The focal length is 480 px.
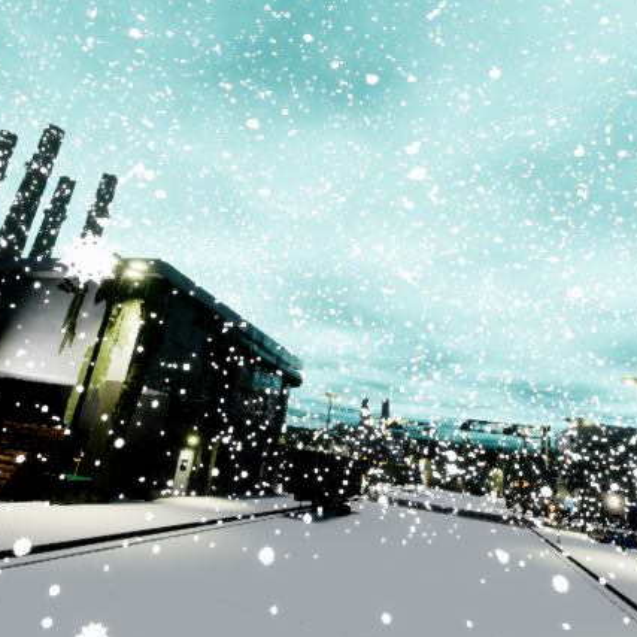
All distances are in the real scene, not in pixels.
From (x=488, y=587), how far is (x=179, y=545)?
34.2 ft

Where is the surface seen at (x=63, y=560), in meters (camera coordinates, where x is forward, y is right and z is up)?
(12.47, -6.39, -5.95)

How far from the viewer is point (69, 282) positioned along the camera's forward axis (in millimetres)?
24544

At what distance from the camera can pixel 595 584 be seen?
67.4ft

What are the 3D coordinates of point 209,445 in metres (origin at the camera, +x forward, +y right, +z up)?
(29.60, -6.62, -7.50)

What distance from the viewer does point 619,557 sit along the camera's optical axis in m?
30.3

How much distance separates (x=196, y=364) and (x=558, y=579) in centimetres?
2441

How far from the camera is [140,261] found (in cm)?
2030

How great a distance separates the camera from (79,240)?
63.8 inches

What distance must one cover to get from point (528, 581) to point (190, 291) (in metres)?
19.3

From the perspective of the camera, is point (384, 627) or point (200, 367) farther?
point (200, 367)

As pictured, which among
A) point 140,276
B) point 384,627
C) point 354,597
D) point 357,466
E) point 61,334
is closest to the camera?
point 384,627

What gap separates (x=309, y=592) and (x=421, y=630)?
118 inches

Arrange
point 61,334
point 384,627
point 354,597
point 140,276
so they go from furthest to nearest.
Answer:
point 61,334 → point 140,276 → point 354,597 → point 384,627

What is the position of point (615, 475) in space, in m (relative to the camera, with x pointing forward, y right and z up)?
(80.92, 47.95, -24.87)

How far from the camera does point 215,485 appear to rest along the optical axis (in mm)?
29883

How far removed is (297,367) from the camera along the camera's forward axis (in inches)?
1620

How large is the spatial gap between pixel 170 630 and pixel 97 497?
1313cm

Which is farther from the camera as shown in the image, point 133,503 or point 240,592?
point 133,503

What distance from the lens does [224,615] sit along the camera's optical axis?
10.3m

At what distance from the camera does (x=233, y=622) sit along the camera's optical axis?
995cm

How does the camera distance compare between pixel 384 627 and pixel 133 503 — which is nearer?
pixel 384 627

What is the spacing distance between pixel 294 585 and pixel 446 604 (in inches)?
166
